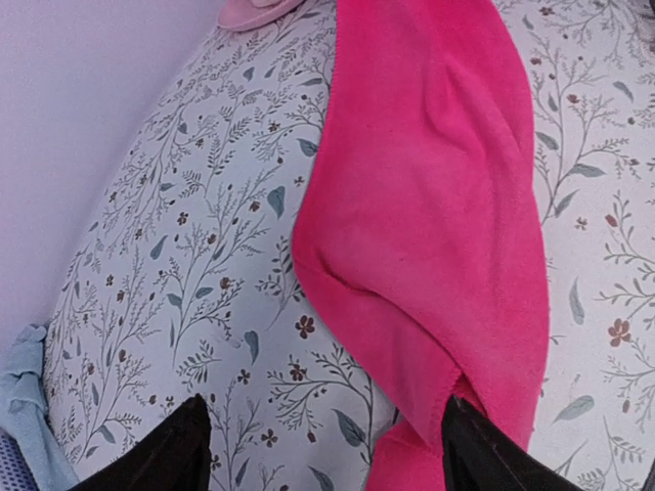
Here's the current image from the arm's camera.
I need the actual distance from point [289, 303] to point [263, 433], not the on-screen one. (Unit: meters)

0.107

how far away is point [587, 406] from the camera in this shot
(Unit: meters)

0.159

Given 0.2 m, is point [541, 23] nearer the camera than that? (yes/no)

no

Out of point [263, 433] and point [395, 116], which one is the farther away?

point [395, 116]

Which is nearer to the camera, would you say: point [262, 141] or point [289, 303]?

point [289, 303]

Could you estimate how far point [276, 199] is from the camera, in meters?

0.319

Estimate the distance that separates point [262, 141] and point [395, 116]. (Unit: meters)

0.148

